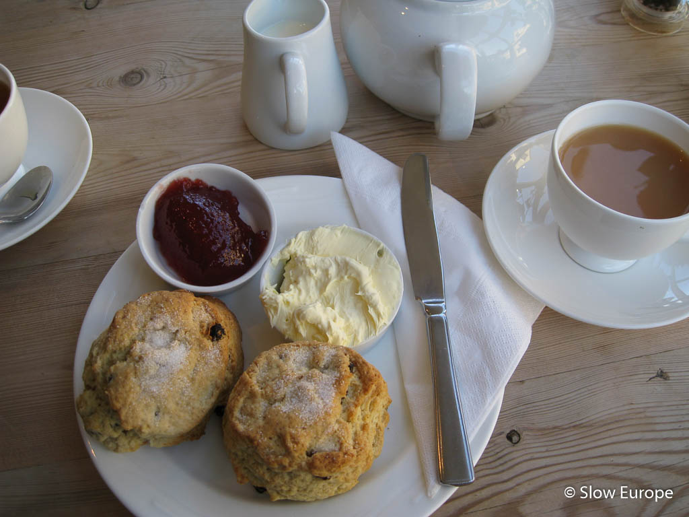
Query: Between the sugar-topped scone near <305, 421> and the strawberry jam near <205, 233>, which is further from where the shot was taken?
Result: The strawberry jam.
Query: Between the surface at <156, 411> and the white ceramic dish near <279, 271>, which is further from where the shot was taken?
Result: The white ceramic dish near <279, 271>.
Query: Tell me the distance from the viewpoint to the white paper napkin near <468, 297>.
Result: 17.1 in.
